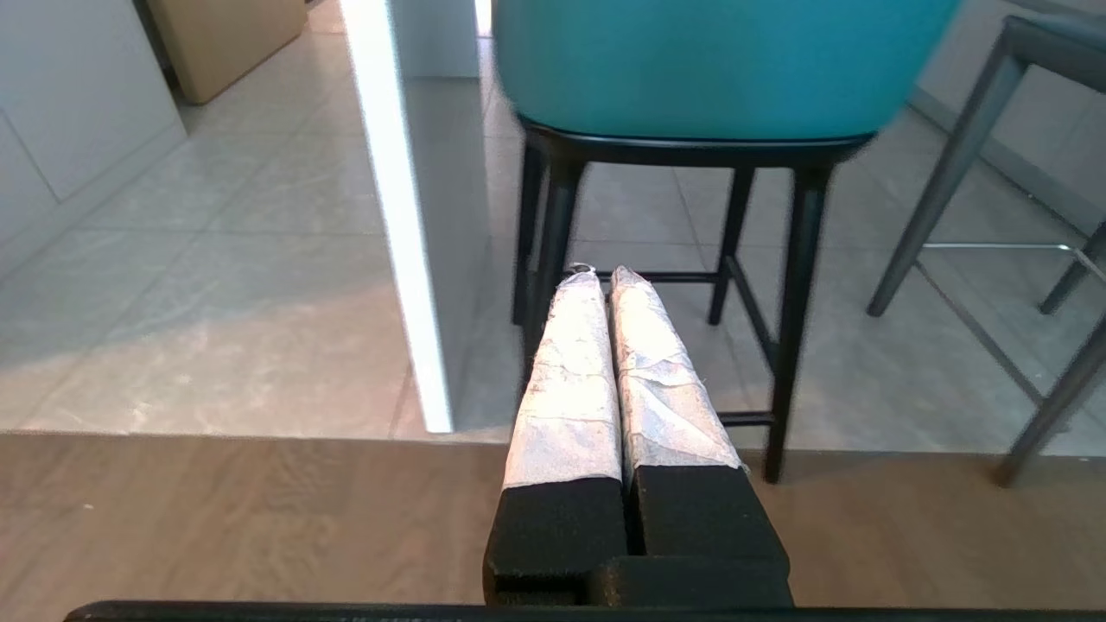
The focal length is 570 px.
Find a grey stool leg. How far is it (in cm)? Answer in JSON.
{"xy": [1004, 70], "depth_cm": 87.0}
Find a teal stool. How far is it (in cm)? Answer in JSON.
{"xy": [743, 85], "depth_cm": 46.6}
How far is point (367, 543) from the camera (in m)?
0.800
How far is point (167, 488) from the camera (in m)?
0.859
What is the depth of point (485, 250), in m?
1.305
